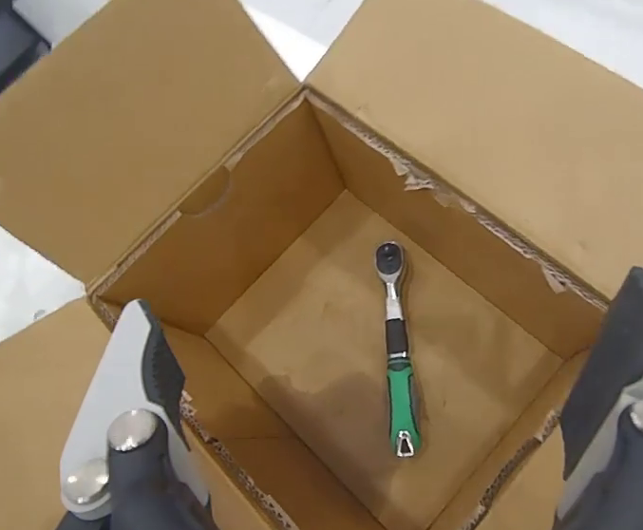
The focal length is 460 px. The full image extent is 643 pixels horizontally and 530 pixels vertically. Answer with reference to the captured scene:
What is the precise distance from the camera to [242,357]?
47.9 cm

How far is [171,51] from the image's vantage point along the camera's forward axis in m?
0.340

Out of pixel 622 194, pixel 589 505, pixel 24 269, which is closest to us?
pixel 589 505

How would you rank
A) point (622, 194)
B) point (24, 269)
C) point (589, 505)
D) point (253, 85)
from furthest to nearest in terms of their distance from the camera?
1. point (24, 269)
2. point (253, 85)
3. point (622, 194)
4. point (589, 505)

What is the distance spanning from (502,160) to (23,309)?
53.8 centimetres

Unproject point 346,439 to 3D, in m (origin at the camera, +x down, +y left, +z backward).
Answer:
(0.163, -0.020, -0.428)

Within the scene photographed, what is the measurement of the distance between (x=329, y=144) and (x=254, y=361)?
22.2 centimetres

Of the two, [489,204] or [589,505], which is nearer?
[589,505]

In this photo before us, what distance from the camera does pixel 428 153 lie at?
318mm

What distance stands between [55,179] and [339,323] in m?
0.259

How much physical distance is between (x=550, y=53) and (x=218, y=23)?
0.239 m

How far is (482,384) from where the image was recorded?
0.405 meters

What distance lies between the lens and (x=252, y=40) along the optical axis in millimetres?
353

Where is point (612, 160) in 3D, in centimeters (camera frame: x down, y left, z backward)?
(-6.4, -18.3, -26.6)

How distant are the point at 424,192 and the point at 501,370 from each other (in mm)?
186

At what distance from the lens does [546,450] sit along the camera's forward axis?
0.264 meters

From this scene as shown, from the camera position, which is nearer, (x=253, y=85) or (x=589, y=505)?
(x=589, y=505)

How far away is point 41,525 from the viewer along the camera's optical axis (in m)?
0.295

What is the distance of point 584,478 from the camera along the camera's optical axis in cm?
7.8

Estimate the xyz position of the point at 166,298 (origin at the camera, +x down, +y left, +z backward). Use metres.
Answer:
(0.033, 0.134, -0.426)

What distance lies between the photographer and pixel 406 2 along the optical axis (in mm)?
344

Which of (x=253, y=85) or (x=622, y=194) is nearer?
(x=622, y=194)

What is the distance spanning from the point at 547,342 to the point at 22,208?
1.366 ft
